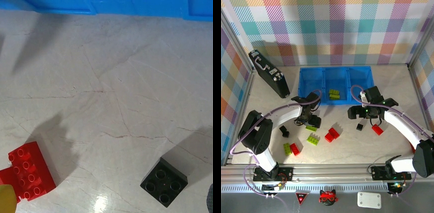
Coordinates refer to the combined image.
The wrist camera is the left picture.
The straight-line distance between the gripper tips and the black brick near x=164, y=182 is 4.1in.
